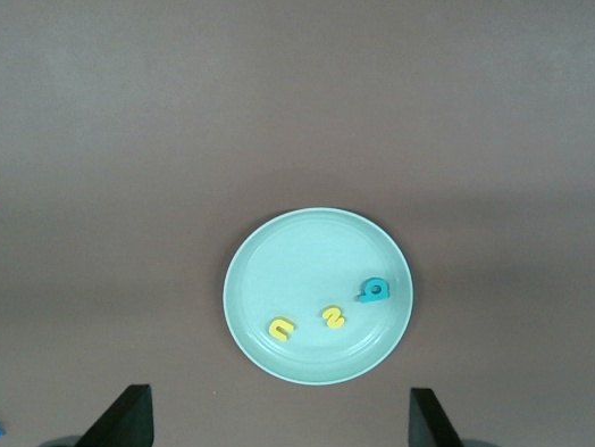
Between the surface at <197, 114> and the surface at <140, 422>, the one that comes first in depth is the surface at <140, 422>.
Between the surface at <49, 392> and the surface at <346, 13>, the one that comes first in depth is the surface at <346, 13>.
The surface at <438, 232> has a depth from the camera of 46.3 cm.
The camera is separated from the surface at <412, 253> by 46.8 cm.
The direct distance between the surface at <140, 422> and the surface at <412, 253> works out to 37.3 cm.
